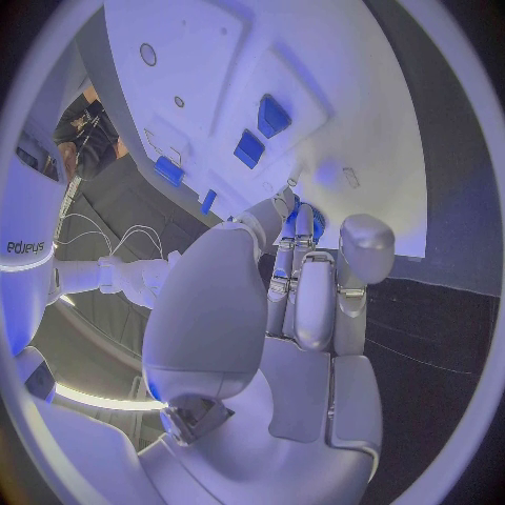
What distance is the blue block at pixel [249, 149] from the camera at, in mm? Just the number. 111
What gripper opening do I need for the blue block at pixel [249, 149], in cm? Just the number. 2.1
